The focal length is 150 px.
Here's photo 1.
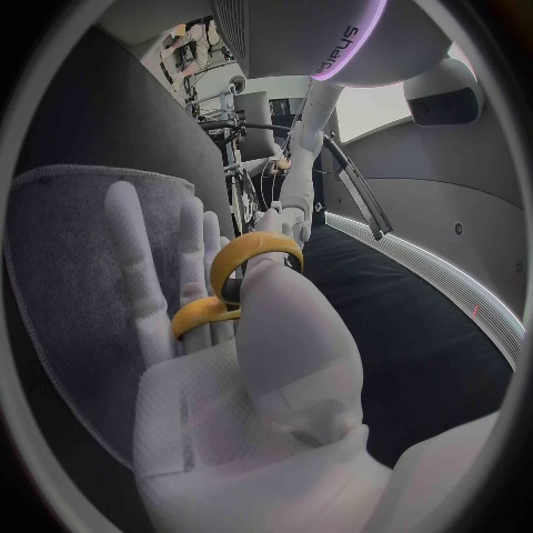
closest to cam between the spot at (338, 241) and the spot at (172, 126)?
the spot at (172, 126)
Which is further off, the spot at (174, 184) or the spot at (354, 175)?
the spot at (354, 175)
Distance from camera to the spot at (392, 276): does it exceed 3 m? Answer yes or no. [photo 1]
no
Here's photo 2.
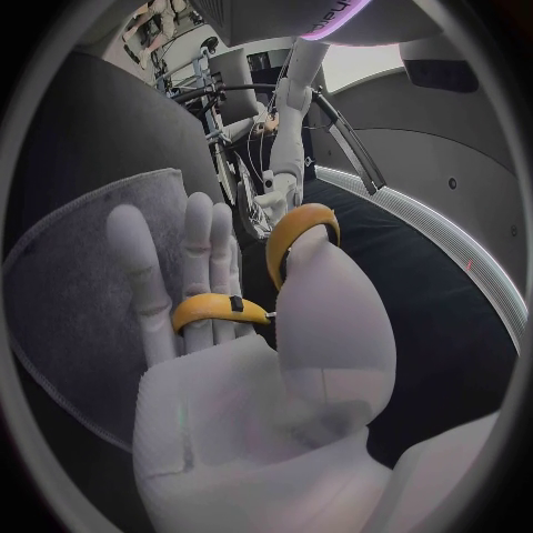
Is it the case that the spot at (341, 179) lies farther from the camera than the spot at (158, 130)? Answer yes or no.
yes
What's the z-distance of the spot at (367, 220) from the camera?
1.360 m
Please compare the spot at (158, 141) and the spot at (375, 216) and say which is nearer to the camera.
the spot at (158, 141)
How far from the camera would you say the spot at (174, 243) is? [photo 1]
0.211 m
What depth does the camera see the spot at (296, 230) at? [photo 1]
0.425 m
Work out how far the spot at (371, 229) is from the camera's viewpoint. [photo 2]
1.252 m
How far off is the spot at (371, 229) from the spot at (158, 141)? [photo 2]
1.667 m
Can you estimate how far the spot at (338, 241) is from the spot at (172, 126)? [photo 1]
2.242 m
